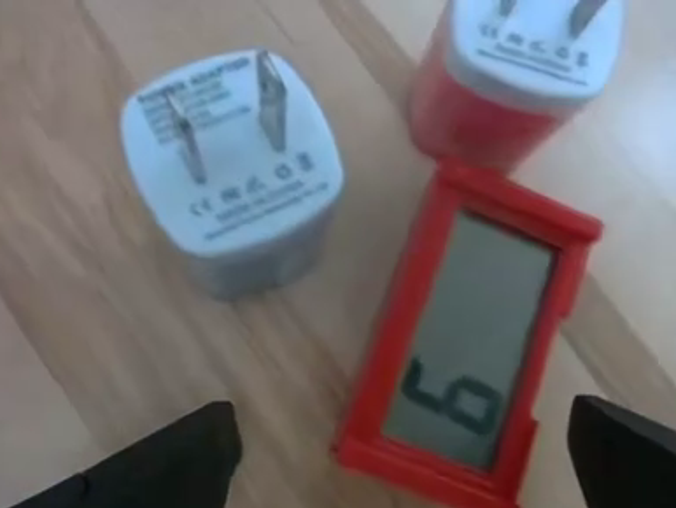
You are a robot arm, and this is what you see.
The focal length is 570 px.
left or right to line up w/ the white adapter @ 233,156? -> left
What's the camera's distance to the grey display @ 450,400 in inches? Digits only. -> 4.1
My fingers vs the grey display: how far apart, left to right in inches? Digits only. Use signs: + is right. -> +0.3
